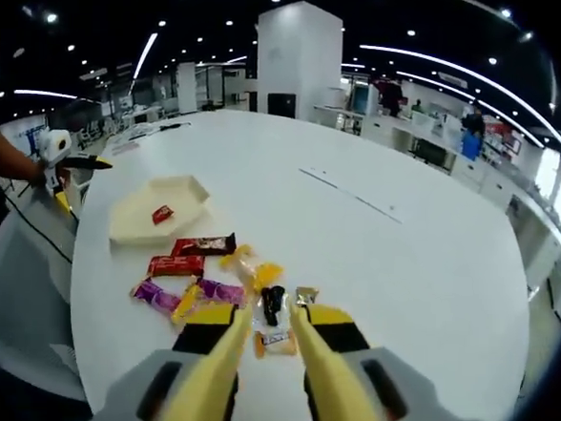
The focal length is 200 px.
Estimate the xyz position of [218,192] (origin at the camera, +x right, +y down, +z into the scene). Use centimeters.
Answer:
(-13.2, -4.0, 41.7)

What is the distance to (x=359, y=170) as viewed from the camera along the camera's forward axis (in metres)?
0.561

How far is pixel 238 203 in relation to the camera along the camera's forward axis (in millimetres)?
381

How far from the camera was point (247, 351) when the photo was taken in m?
0.163

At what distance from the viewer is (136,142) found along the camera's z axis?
843 mm

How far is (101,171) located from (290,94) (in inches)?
105.13

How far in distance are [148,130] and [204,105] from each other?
19.340 feet

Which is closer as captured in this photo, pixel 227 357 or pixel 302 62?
pixel 227 357

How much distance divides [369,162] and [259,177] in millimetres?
392

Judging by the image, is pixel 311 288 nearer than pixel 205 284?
No

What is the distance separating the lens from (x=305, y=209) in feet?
1.235

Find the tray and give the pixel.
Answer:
[156,206]

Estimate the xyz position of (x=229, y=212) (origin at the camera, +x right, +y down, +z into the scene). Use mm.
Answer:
(-92, 3, 357)

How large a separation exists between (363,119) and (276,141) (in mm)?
1837

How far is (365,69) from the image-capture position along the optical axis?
502.9 centimetres

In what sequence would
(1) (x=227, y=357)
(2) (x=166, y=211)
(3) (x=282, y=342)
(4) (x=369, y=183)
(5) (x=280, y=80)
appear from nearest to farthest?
(1) (x=227, y=357), (3) (x=282, y=342), (2) (x=166, y=211), (4) (x=369, y=183), (5) (x=280, y=80)

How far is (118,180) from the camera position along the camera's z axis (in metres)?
0.465

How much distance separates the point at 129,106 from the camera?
4293 millimetres
